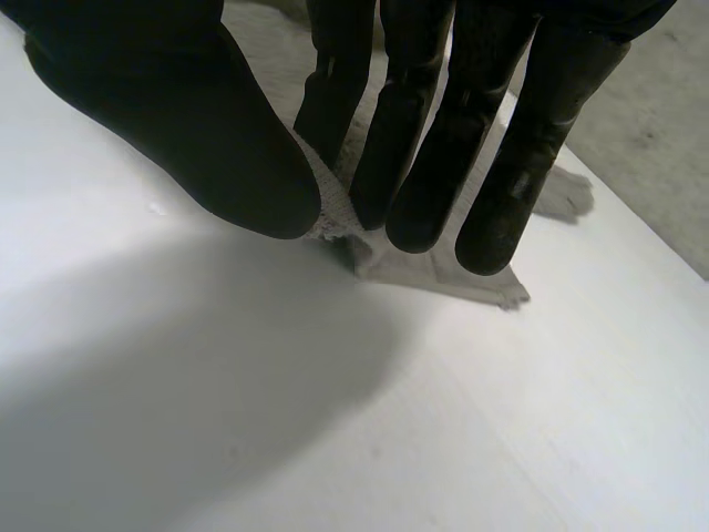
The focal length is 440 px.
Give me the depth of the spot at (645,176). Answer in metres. Roughly 0.579 metres.
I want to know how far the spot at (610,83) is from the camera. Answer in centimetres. Around 57.8 centimetres.
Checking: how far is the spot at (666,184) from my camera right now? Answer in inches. Maybe 22.3 inches.
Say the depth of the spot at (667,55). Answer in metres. 0.536 metres.
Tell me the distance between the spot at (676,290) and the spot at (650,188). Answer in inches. About 6.8 inches.
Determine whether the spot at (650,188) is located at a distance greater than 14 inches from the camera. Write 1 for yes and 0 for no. 1
